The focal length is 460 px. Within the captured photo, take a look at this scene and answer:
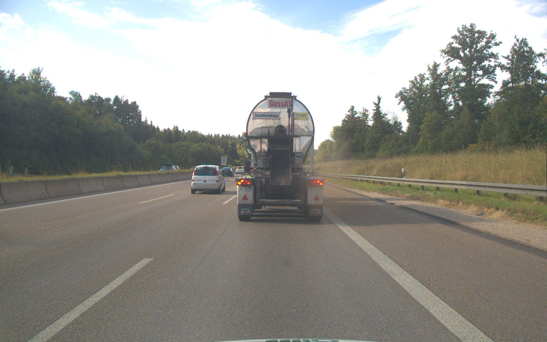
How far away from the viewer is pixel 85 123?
7586 cm

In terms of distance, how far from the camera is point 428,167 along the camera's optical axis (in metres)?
30.9

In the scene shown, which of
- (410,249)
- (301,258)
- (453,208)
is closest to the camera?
(301,258)

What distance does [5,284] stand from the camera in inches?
237

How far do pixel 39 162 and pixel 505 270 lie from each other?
6502 cm

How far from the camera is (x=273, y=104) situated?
13.3 m

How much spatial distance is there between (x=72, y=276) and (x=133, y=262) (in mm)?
1139

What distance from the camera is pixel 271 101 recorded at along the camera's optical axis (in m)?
13.2

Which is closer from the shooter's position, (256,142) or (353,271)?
(353,271)

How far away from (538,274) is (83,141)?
7868 centimetres

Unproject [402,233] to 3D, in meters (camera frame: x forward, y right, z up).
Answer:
(10.80, 2.94, -1.46)

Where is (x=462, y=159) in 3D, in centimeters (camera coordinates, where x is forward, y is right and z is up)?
(2802, 1125, 51)

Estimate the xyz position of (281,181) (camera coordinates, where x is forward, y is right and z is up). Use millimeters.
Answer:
(12397, 97, -343)

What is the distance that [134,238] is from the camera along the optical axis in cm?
983

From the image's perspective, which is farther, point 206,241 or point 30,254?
point 206,241

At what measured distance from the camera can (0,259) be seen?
749 centimetres

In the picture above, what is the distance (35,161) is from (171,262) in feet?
201

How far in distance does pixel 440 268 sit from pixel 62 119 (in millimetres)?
71263

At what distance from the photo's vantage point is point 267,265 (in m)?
7.15

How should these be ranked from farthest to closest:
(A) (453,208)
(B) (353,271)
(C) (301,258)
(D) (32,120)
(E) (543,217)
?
1. (D) (32,120)
2. (A) (453,208)
3. (E) (543,217)
4. (C) (301,258)
5. (B) (353,271)

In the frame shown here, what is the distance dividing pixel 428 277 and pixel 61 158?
2857 inches

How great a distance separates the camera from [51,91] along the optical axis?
226 feet

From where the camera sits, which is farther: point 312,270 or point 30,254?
point 30,254
